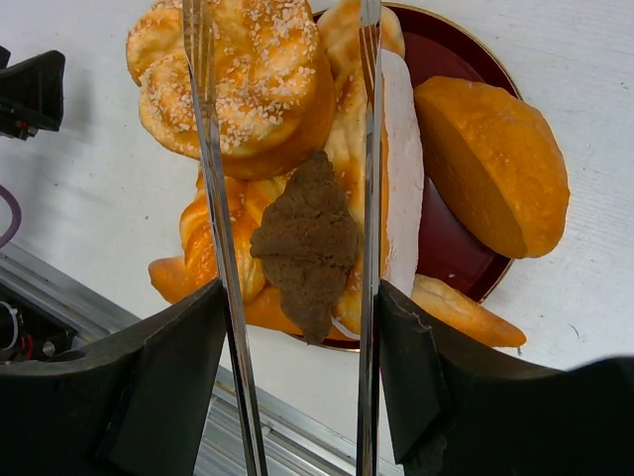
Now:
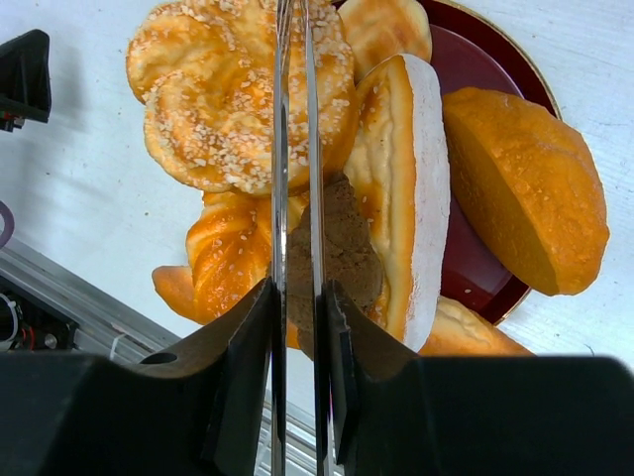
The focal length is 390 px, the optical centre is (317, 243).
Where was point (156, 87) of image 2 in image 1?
[149, 68]
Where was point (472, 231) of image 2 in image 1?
[452, 217]
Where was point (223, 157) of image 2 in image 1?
hidden
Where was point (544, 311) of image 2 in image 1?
[526, 293]
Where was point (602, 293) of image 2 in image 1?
[581, 271]
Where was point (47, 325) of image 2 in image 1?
[46, 333]
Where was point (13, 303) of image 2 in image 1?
[15, 311]
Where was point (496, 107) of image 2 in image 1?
[460, 89]
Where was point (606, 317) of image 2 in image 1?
[587, 295]
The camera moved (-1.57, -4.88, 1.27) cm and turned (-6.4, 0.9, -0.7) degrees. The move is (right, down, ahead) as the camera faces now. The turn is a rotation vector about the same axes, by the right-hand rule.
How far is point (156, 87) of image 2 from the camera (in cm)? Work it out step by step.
Match in image 1: (149, 68)
Lens distortion: small
Without the rotation = (149, 68) rotated by (6.4, -0.9, 0.7) degrees = (134, 9)
Shift in y = 9 - 87 = -78 px
Pixels from centre = 9 - 243 = -234 px
Depth = (focal length * move down - pixels from centre * move ahead) / shift = (390 * (-4.88) - (-234) * 1.27) / (-78) = (-1903.2 - (-297.18)) / (-78) = -1606.02 / (-78) = 20.6 cm
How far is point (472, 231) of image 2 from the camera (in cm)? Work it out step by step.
Match in image 1: (452, 217)
Lens distortion: small
Without the rotation = (452, 217) rotated by (6.4, -0.9, 0.7) degrees = (448, 175)
Shift in y = 175 - 231 = -56 px
Pixels from centre = 175 - 243 = -68 px
Depth = (focal length * move down - pixels from centre * move ahead) / shift = (390 * (-4.88) - (-68) * 1.27) / (-56) = (-1903.2 - (-86.36)) / (-56) = -1816.84 / (-56) = 32.4 cm
